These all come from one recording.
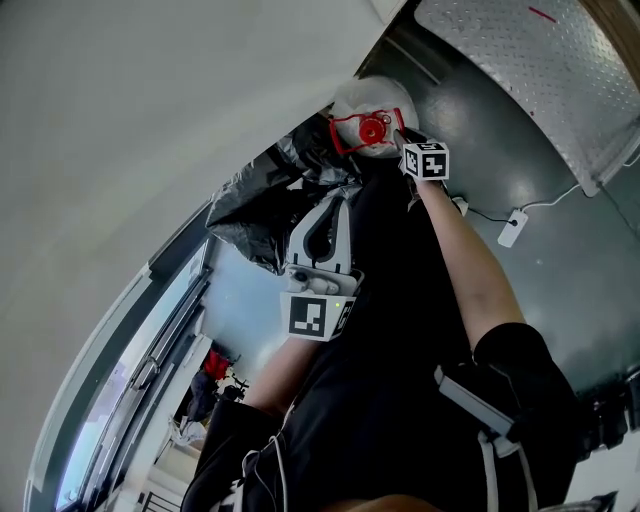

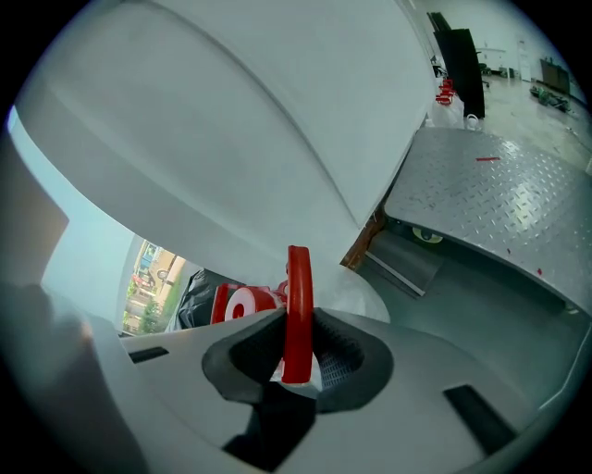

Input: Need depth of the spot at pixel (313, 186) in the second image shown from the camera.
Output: 14.9 inches
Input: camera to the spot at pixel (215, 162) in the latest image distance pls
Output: 9.4 inches
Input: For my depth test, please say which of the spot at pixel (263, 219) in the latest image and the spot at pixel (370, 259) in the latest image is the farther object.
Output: The spot at pixel (370, 259) in the latest image
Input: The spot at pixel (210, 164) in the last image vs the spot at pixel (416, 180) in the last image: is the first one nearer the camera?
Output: Yep
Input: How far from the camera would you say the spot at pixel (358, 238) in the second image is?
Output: 23.1 inches
